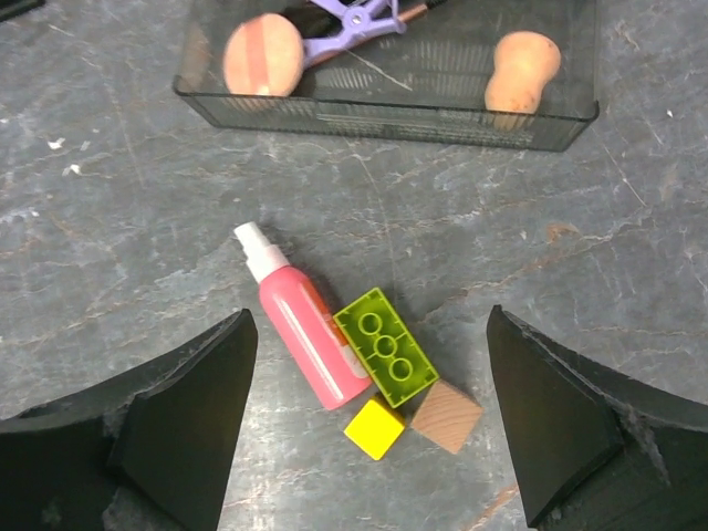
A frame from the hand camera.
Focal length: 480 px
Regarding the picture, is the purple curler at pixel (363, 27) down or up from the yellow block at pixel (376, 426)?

up

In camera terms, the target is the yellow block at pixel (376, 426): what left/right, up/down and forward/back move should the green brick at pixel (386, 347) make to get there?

0.6 cm to the left, 4.2 cm down, 1.4 cm back

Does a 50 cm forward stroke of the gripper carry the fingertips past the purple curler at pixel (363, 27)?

yep

